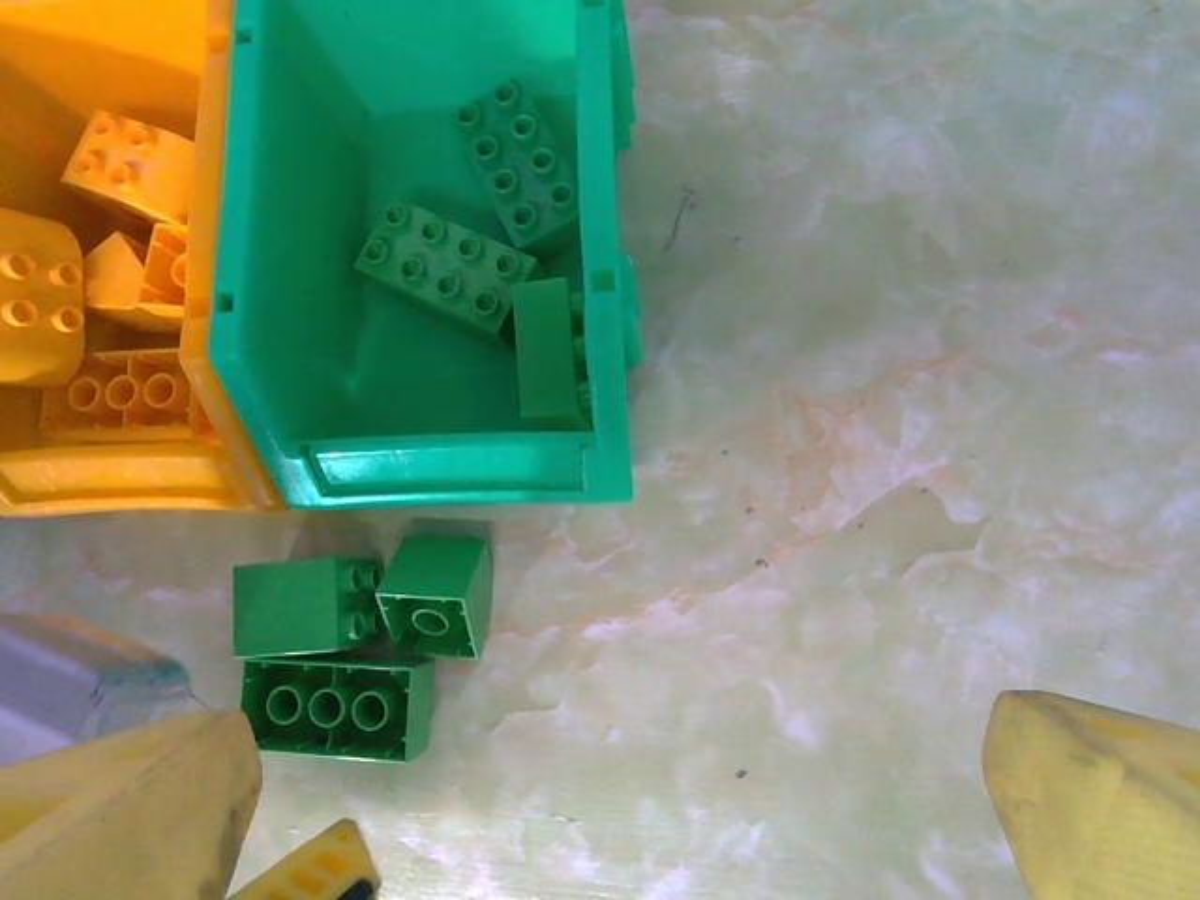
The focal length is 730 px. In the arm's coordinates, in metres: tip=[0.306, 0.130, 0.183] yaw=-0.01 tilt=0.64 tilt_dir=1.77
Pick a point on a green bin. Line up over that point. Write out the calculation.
Green bin: pixel (321, 132)
Going straight down, the gripper lands at: (693, 643)
Gap right in the image ≈ -0.123 m
Gap up in the image ≈ 0.185 m
Image right, in the arm's axes = (cos(yaw), sin(yaw)) = (cos(-0.01), sin(-0.01)) = (1.000, -0.010)
Image up, in the arm's axes = (-sin(yaw), cos(yaw)) = (0.010, 1.000)
Move = gap right * image right + gap up * image up = -0.123 * (1.000, -0.010) + 0.185 * (0.010, 1.000) = (-0.121, 0.186) m
Target = tip + move = (0.306, 0.130) + (-0.121, 0.186) = (0.185, 0.316) m
Distance to move = sqrt((-0.121)^2 + 0.186^2) = 0.222 m
Lined up before moving (within 0.02 m)? 0.222 >= 0.02, so no
